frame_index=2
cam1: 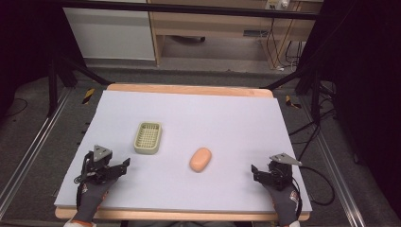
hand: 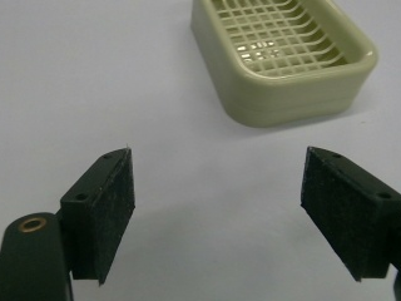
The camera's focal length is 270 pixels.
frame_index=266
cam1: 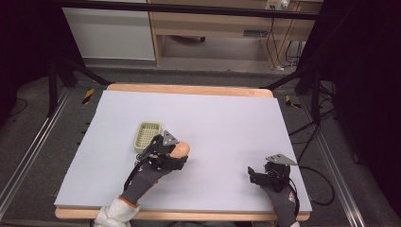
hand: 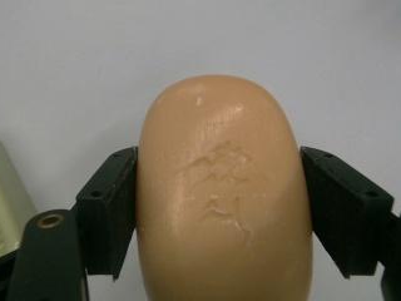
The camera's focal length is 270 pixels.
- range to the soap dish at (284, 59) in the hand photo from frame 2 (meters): 0.17
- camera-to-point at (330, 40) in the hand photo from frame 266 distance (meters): 0.24
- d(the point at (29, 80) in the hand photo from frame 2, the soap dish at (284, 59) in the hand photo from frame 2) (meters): 0.17
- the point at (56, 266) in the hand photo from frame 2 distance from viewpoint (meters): 0.05
